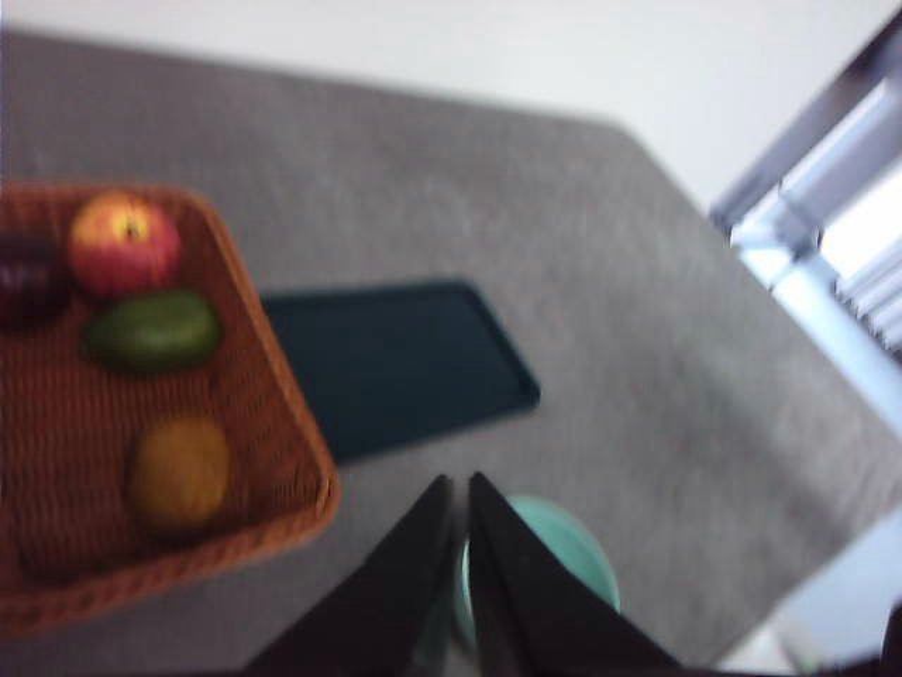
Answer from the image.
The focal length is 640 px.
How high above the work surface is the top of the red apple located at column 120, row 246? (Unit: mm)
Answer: 79
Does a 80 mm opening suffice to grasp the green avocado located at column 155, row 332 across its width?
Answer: Yes.
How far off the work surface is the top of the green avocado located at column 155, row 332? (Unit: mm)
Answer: 63
